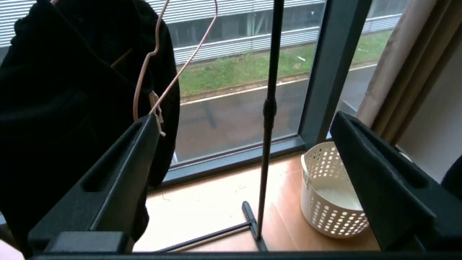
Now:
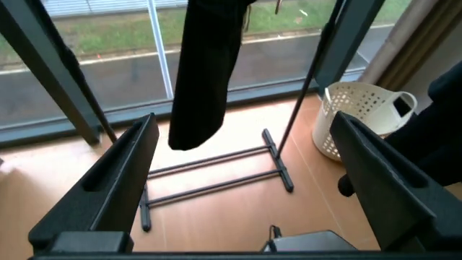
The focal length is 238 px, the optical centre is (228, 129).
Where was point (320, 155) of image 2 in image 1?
[311, 230]
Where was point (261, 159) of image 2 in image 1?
[240, 240]
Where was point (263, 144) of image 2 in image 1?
[243, 220]
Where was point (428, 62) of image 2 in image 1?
[418, 113]
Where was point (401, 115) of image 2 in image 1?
hidden
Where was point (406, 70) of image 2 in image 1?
[394, 124]
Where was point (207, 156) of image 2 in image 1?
[177, 240]
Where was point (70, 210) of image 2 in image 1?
on the gripper
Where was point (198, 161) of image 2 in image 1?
[165, 249]
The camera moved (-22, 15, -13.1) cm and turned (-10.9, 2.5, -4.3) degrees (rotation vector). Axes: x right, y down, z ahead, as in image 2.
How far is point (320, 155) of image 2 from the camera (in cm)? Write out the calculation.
Same point in image 1: (311, 230)
Lens distortion: small
Corrected for the turn = (311, 230) rotated by (10.9, -2.5, 4.3) degrees = (289, 184)
Shift in x = 289 - 320 = -31 px
Pixels from centre = 289 - 228 = 61 px
Depth = (focal length * move right - pixels from centre * move ahead) / shift = (238 * (-22) - 61 * (-13.1)) / (-31) = (-5236 - (-799.1)) / (-31) = -4436.9 / (-31) = 143.1 cm
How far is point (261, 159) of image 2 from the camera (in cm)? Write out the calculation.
Same point in image 1: (240, 240)
Lens distortion: small
Corrected for the turn = (240, 240) rotated by (10.9, -2.5, 4.3) degrees = (223, 189)
Shift in x = 223 - 261 = -38 px
Pixels from centre = 223 - 228 = -5 px
Depth = (focal length * move right - pixels from centre * move ahead) / shift = (238 * (-22) - (-5) * (-13.1)) / (-38) = (-5236 - 65.5) / (-38) = -5301.5 / (-38) = 139.5 cm
